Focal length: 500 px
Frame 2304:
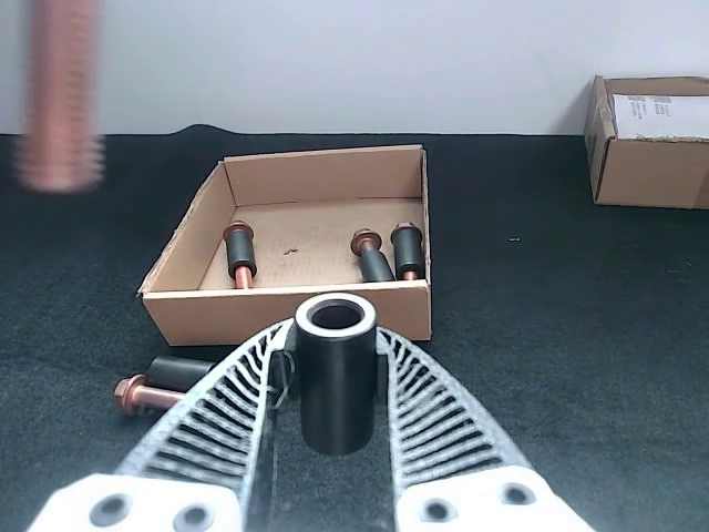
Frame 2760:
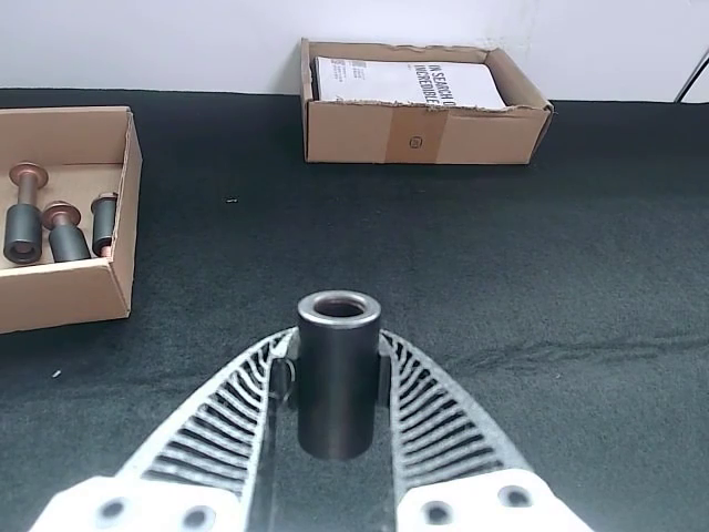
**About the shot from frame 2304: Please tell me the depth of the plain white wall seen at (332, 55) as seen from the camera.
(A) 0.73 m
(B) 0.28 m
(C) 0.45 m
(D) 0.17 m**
C

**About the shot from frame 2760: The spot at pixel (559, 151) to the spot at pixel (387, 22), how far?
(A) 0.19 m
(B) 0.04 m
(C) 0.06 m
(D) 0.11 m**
A

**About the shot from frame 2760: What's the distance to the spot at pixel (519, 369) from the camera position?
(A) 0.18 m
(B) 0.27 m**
B

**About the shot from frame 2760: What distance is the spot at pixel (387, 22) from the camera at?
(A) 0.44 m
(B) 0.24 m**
A

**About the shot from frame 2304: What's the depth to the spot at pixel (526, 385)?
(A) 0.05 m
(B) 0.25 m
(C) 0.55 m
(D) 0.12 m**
B

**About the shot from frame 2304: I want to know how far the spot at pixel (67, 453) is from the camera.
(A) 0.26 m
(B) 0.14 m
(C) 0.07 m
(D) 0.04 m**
A

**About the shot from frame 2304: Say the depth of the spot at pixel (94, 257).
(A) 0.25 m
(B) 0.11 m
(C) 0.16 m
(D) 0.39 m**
D

